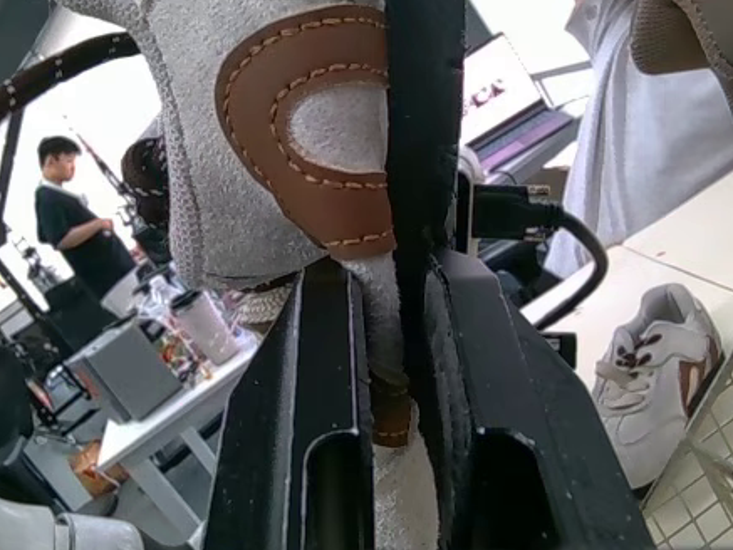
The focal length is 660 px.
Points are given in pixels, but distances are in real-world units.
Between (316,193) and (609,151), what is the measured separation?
91.5cm

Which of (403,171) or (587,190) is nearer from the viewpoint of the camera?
(403,171)

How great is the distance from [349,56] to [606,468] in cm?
5.9

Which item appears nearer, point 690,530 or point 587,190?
point 690,530

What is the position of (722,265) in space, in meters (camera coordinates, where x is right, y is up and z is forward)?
(0.320, 0.009, 0.593)

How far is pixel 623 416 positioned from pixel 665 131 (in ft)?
1.842

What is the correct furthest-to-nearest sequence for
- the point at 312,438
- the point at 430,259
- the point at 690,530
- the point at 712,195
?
the point at 712,195, the point at 690,530, the point at 430,259, the point at 312,438

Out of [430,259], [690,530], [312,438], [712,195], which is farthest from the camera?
[712,195]

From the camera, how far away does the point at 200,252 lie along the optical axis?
0.097 meters

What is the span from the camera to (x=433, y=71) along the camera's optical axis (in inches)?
3.34

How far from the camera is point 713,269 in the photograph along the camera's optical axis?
1.951 feet

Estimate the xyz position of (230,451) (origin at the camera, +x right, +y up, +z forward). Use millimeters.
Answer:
(-14, -18, 66)

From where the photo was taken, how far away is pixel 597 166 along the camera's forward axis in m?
0.929

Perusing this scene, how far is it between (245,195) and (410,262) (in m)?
0.025

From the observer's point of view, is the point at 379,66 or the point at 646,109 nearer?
the point at 379,66

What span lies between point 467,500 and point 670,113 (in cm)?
90.3

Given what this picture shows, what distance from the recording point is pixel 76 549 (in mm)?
326

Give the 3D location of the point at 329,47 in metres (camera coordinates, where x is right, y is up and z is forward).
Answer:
(-0.005, 0.031, 0.087)

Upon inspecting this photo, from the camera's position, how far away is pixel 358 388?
0.226ft

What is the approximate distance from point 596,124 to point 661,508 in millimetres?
645

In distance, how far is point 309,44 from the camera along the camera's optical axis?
86 millimetres

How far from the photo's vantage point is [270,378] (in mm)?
72

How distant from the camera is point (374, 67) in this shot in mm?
87
